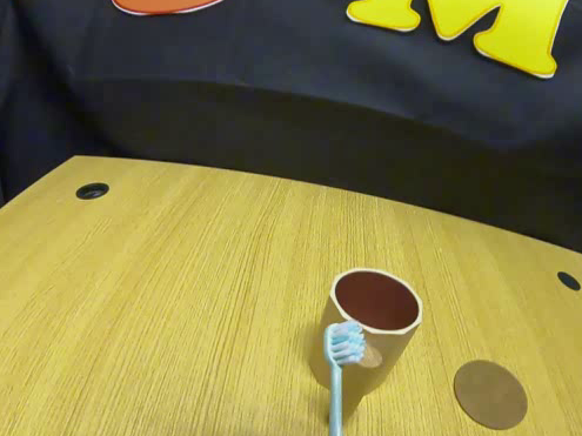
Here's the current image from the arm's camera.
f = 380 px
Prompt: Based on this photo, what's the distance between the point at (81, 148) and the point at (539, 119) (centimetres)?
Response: about 77.9 cm

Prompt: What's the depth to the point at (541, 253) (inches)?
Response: about 22.3 in

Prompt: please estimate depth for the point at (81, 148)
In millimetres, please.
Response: about 621 mm

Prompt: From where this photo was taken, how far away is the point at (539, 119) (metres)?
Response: about 0.497 m

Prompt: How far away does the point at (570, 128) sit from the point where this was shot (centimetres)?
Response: about 49.0 cm

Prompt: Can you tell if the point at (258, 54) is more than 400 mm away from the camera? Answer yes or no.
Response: yes

